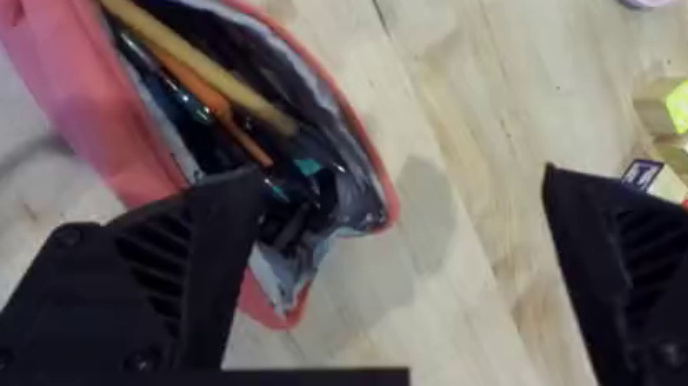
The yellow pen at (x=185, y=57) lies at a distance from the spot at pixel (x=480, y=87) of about 18.6 cm.
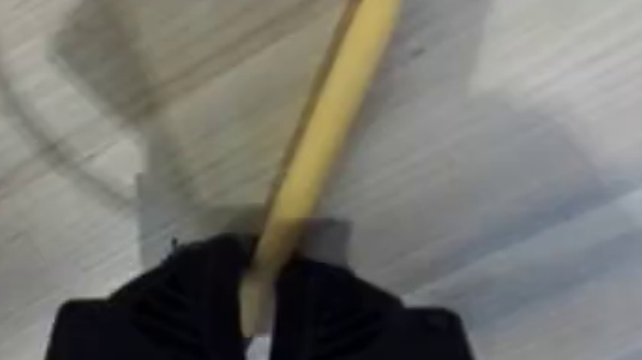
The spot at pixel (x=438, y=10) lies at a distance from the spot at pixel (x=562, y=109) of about 4.5 cm.
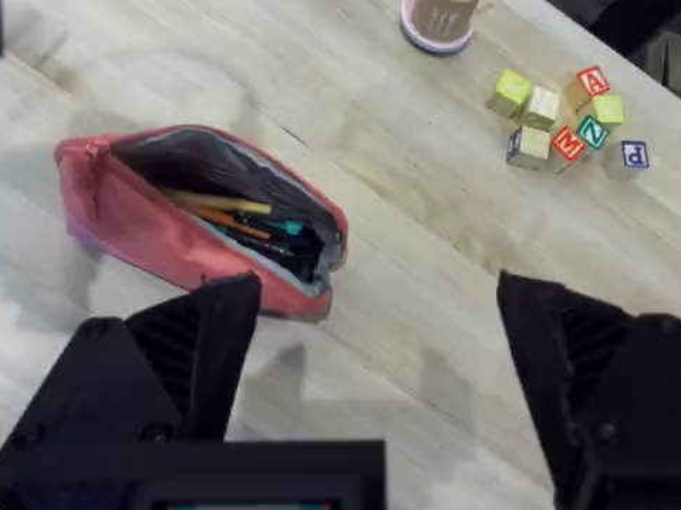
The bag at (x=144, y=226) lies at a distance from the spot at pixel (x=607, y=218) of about 43.8 cm.
